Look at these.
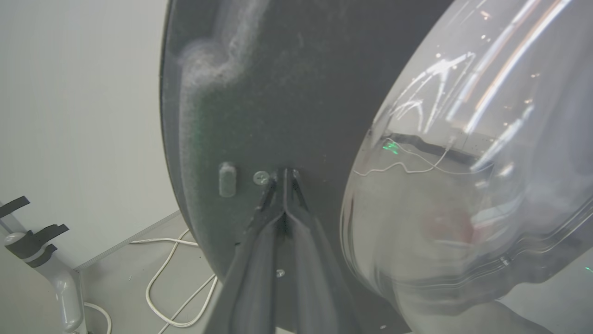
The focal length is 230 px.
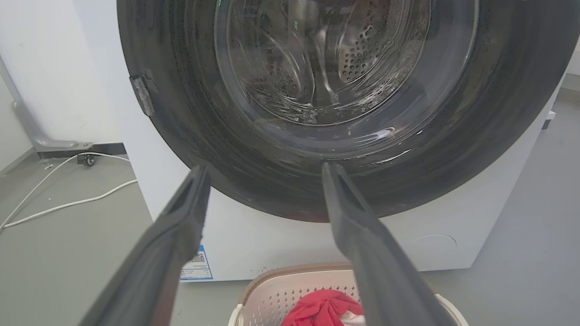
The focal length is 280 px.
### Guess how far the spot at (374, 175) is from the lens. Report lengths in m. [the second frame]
roughly 0.396 meters

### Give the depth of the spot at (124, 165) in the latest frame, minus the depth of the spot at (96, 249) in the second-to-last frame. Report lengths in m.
0.332 meters

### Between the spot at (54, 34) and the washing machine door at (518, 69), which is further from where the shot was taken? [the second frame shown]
the spot at (54, 34)

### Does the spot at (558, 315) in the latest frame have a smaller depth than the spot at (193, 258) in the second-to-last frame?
yes

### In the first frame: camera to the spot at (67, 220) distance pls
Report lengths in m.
roughly 0.599 meters

